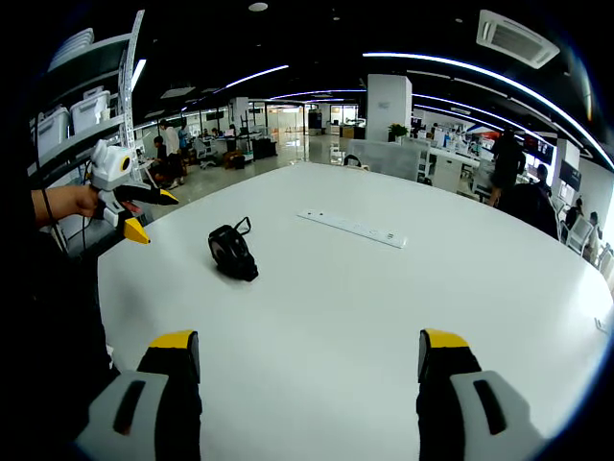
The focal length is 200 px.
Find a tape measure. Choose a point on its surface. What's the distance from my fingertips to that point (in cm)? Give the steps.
Where the fingertips would meet: pixel (316, 329), depth ≈ 12.5 cm
Tape measure: pixel (231, 252), depth ≈ 32.7 cm
Forward = object depth - fingertip depth = 32.7 - 12.5 = 20.2 cm
Right of the fingertips ≈ -13.9 cm
Down from the fingertips ≈ -3.5 cm
Straight-line distance = sqrt(forward^2 + right^2 + down^2) = sqrt(20.2^2 + (-13.9)^2 + (-3.5)^2) = 24.8 cm
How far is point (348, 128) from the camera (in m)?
5.148
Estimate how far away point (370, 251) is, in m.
0.420
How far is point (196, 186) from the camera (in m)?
3.241
